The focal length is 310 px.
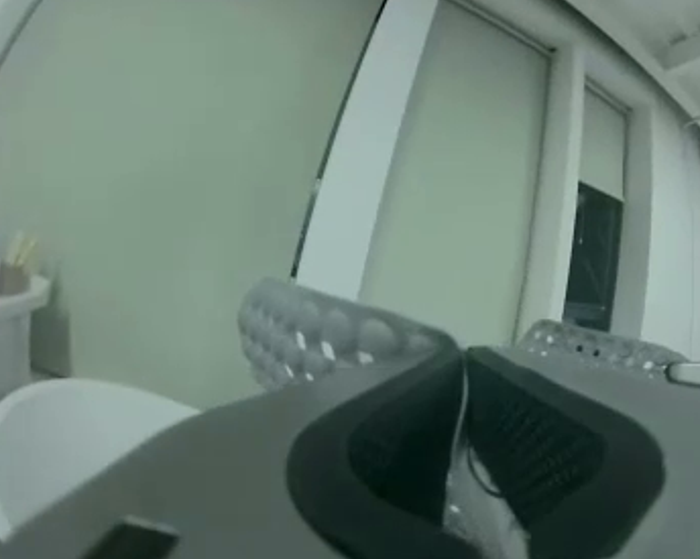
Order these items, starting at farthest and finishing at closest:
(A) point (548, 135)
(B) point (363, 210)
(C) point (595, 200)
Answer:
(C) point (595, 200) > (A) point (548, 135) > (B) point (363, 210)

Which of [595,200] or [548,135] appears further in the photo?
[595,200]

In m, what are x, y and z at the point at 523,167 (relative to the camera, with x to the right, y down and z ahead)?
(0.836, -0.539, 1.255)

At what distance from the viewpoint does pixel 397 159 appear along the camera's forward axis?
1154 millimetres

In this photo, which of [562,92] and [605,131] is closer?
[562,92]

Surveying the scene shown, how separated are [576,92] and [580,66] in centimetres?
19.9

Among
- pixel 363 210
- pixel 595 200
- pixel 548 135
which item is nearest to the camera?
pixel 363 210

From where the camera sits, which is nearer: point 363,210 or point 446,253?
point 363,210

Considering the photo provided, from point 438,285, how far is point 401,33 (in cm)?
105.7

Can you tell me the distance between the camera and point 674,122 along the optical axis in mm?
1202

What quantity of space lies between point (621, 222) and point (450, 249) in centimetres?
136.7

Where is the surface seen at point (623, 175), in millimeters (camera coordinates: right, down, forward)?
(1804, -635, 1402)

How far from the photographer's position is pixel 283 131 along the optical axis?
1.08m

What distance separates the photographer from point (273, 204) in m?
1.11

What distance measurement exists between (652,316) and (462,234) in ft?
4.72

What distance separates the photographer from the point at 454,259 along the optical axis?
1254mm

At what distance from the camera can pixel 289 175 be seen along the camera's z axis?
110.8 cm

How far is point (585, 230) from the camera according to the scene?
152.9 cm

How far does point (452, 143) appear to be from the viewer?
1181 millimetres

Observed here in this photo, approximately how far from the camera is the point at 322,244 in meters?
1.02

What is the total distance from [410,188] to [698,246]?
2425 millimetres

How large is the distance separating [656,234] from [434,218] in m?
1.54

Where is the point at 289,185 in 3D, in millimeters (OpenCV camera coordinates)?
(-226, -326, 1112)
